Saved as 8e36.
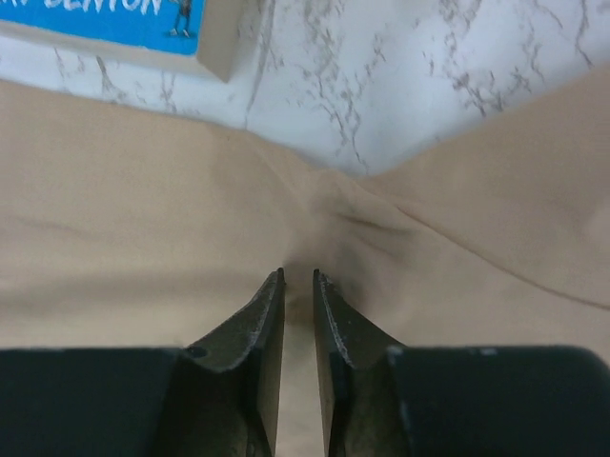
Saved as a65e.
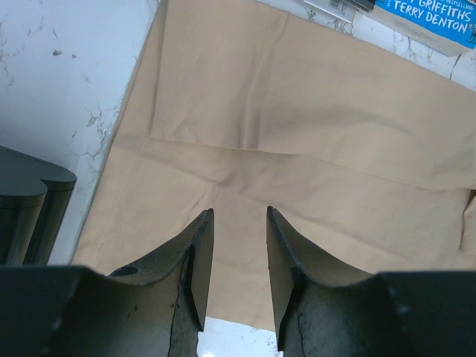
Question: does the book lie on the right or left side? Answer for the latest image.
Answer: Right

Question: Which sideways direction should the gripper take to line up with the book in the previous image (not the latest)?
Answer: Left

